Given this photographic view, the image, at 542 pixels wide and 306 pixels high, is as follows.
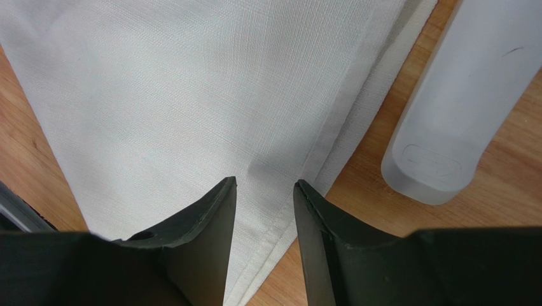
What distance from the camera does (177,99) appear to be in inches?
6.60

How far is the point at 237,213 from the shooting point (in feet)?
0.581

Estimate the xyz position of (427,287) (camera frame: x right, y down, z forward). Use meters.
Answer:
(0.019, 0.016, 0.032)

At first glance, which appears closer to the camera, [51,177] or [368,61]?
[368,61]

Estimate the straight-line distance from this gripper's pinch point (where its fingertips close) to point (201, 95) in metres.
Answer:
0.063

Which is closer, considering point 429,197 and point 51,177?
point 429,197

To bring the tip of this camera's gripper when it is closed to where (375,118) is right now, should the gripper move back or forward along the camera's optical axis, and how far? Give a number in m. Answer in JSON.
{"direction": "back", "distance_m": 0.023}

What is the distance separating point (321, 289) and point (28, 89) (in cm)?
28.4

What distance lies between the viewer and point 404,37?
0.365 feet

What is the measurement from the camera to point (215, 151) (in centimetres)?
16.8

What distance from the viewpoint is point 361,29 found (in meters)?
0.116

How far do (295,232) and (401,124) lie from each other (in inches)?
3.53

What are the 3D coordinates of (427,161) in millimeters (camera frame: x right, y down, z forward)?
(59, 4, 101)

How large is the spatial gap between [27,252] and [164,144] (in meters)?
0.157

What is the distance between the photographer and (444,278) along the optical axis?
0.099ft

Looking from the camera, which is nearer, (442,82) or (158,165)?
(442,82)

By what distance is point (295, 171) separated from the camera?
15.1 cm

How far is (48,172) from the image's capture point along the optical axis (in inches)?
10.32

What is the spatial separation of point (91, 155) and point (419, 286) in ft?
0.808

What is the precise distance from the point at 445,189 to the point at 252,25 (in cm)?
10.9

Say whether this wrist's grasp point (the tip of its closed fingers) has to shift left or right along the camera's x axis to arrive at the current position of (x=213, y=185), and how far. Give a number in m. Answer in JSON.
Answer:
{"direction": "left", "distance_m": 0.034}

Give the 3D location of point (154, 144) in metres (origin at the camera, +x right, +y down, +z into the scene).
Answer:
(-0.078, -0.004, 0.187)

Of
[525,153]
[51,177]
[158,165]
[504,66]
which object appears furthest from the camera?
[51,177]

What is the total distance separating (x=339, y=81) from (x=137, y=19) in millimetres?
125

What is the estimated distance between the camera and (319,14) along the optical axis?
12.1 centimetres

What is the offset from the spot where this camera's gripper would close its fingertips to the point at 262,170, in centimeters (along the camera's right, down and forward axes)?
(-0.2, -0.6, 0.9)

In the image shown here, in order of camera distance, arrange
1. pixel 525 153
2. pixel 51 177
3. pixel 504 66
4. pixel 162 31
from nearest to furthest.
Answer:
1. pixel 504 66
2. pixel 525 153
3. pixel 162 31
4. pixel 51 177
